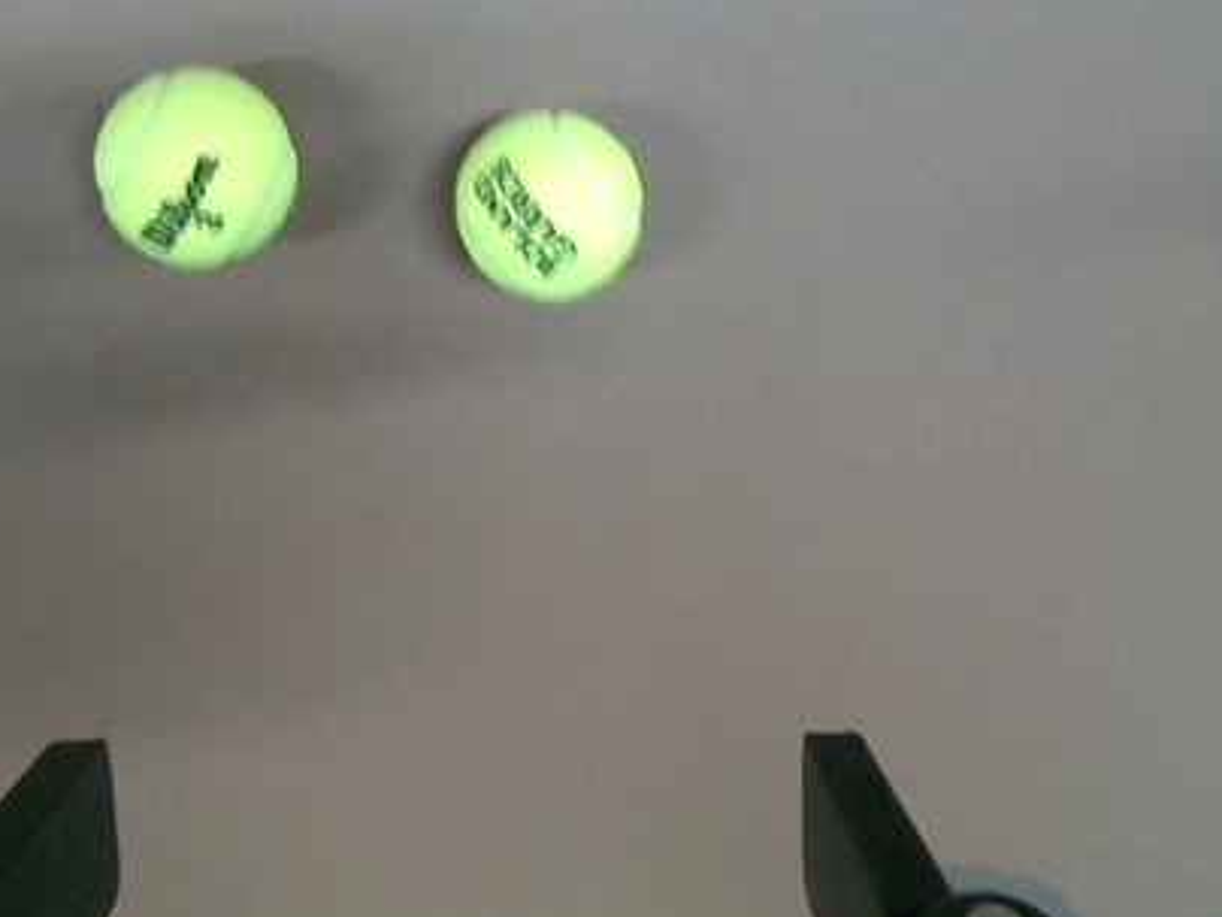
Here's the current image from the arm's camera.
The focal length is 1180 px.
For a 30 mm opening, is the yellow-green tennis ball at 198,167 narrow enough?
Nope
